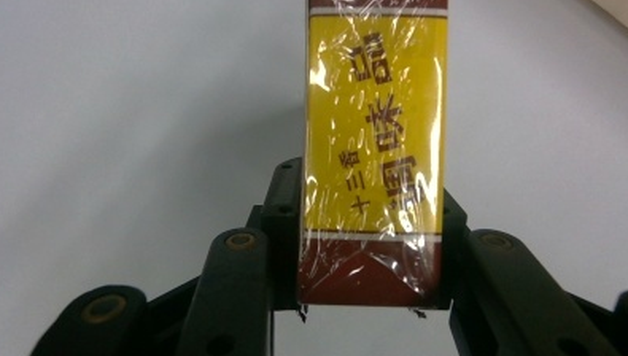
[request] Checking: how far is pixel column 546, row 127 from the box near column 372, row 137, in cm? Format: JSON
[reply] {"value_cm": 14.9}
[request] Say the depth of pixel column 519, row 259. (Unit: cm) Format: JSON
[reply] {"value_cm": 6.7}
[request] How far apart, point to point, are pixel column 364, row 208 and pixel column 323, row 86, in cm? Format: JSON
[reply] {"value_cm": 2.7}
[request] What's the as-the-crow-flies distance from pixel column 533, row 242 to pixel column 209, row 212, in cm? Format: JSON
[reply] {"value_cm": 16.8}
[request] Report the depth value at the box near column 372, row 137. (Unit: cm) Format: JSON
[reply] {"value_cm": 7.2}
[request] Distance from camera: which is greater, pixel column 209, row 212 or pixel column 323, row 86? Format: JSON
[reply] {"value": "pixel column 209, row 212"}
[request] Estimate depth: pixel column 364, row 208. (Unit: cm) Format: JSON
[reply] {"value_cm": 7.3}
